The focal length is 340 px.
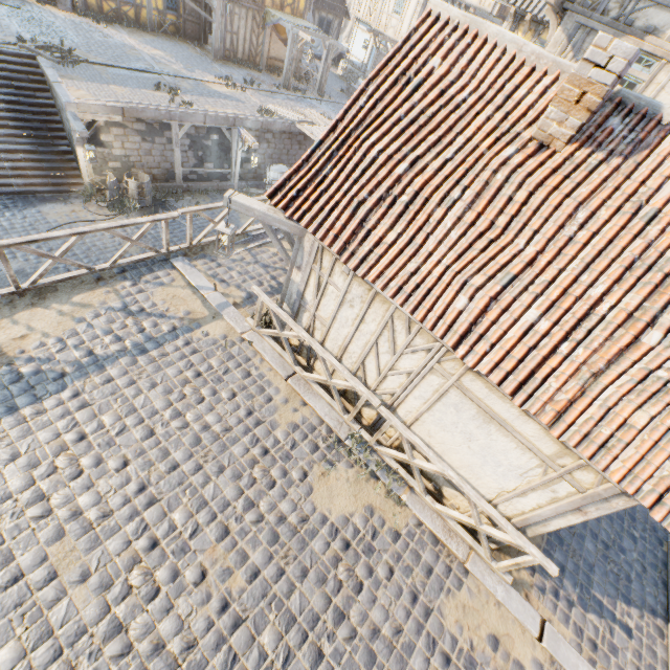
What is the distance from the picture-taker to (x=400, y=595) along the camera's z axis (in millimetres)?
5145

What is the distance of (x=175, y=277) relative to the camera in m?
7.93

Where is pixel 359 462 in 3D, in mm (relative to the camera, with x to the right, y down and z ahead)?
(467, 2413, 6355)

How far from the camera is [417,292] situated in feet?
16.2

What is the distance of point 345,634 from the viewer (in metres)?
4.63

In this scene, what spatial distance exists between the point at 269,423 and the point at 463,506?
382 cm

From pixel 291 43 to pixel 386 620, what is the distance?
86.1ft

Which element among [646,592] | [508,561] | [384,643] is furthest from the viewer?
[646,592]

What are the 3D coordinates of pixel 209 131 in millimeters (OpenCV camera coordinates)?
(-5747, -9355, 15391)

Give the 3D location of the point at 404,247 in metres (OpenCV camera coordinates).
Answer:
(1.05, -1.32, 5.05)

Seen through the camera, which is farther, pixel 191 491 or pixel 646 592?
pixel 646 592

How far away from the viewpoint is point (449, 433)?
18.1 feet

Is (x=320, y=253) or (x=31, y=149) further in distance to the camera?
(x=31, y=149)

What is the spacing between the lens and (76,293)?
6.82m

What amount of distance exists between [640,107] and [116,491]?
9159 millimetres

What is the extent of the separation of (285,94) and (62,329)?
804 inches

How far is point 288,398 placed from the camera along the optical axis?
677 cm

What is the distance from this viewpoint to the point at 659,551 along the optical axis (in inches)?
283

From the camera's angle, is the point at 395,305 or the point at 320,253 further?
the point at 320,253

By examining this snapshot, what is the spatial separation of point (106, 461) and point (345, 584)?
407 cm

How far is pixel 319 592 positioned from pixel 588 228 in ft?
20.8

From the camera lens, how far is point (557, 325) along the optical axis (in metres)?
4.43

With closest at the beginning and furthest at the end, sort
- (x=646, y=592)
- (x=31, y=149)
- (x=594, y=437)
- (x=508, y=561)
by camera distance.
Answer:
(x=594, y=437), (x=508, y=561), (x=646, y=592), (x=31, y=149)
